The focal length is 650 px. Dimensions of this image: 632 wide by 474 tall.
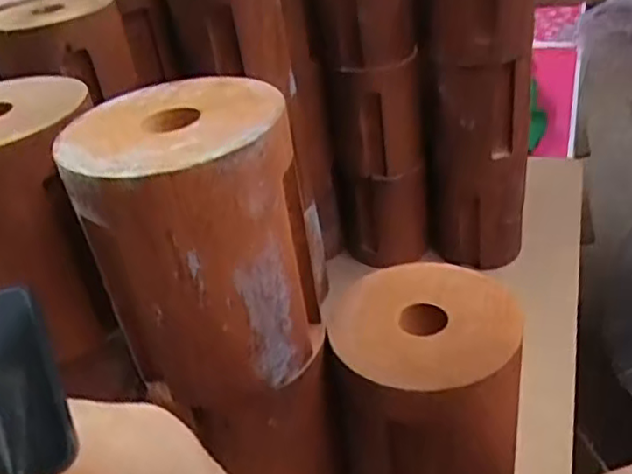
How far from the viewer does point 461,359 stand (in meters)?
0.25

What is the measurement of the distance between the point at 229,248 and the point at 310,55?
0.35 meters

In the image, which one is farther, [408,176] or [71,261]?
[408,176]

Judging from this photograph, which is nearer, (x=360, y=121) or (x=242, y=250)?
(x=242, y=250)

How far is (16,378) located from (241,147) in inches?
4.32

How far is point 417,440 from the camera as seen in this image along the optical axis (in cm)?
25.8

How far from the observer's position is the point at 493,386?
246mm

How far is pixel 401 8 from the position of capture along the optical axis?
483 millimetres

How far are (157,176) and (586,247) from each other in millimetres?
1379

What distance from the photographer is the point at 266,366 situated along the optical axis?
0.788ft

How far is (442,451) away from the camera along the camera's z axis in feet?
0.85

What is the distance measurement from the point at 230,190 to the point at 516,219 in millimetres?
443

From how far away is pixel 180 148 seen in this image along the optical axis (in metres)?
0.20

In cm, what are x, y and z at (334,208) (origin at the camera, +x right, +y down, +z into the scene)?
(1.8, -2.6, 60.3)

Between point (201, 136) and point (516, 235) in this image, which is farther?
point (516, 235)

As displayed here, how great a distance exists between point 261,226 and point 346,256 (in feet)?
1.40

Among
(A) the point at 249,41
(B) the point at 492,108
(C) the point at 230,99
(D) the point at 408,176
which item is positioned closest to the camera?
(C) the point at 230,99

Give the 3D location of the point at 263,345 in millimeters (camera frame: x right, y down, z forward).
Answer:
(-19, 40, 235)

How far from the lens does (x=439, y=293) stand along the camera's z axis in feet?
0.93

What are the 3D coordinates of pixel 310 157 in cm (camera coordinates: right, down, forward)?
(-0.5, -6.8, 55.3)

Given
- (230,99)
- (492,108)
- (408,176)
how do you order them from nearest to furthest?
(230,99)
(492,108)
(408,176)

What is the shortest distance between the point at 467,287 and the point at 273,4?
26.0 centimetres

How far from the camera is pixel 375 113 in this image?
1.732 feet
